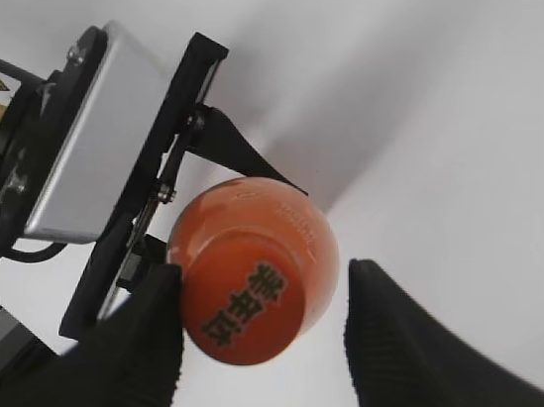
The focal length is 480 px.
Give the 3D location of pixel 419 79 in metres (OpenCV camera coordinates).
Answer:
(0.103, -0.086, 0.339)

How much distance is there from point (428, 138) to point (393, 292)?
0.263 meters

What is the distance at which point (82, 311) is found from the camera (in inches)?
9.25

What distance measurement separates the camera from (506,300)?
1.132 ft

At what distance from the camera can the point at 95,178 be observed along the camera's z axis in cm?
15.4

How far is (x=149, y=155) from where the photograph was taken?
0.210 meters

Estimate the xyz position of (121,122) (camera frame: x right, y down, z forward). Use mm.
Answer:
(-48, -26, 155)

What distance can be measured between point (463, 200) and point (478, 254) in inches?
1.57

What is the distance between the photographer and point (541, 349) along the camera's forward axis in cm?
34.6

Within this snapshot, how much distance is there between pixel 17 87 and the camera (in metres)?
0.206

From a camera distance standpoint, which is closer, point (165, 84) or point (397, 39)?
point (165, 84)

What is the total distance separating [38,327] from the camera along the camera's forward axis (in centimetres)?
36.0

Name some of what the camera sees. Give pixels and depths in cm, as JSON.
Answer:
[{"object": "small round orange ribbed cap", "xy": [251, 270], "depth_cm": 10.9}]

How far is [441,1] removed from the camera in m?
0.336

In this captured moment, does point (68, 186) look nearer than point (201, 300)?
No

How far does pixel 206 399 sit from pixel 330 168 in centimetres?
19.1

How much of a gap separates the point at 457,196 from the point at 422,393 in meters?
0.294

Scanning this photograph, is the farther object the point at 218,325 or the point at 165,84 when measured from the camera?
the point at 165,84
